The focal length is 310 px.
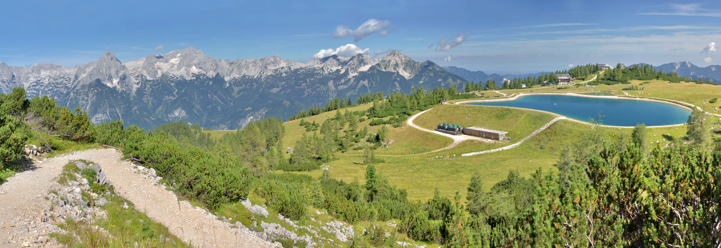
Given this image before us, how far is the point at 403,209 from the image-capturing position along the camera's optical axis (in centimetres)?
3306

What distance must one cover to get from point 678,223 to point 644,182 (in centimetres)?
151

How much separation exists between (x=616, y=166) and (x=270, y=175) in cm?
4325

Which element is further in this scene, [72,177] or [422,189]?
[422,189]

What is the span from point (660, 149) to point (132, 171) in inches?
1156

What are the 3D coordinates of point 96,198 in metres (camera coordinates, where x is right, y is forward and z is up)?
(-14.11, 16.28, -3.96)

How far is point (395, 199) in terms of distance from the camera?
39.2 metres

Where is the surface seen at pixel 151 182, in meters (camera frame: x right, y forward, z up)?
(-14.08, 20.52, -3.92)

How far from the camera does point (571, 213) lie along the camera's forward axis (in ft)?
36.3

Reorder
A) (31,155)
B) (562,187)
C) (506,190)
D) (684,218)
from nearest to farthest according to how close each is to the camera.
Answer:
1. (684,218)
2. (562,187)
3. (31,155)
4. (506,190)

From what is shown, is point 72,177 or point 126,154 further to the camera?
point 126,154

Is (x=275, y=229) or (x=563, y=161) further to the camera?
(x=563, y=161)

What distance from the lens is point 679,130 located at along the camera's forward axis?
67125 mm

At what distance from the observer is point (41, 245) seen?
32.7 feet

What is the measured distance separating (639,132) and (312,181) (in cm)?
5829

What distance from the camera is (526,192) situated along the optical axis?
30.9 metres

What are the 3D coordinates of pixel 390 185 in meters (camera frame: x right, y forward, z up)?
(5.09, 51.31, -10.31)

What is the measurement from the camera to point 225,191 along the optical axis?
20.2m

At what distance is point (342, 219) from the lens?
27156 mm

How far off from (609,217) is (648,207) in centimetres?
120

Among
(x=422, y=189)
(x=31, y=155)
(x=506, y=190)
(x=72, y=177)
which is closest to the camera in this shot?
(x=72, y=177)

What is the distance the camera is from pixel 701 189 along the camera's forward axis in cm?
983

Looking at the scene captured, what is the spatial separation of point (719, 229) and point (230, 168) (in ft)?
78.3
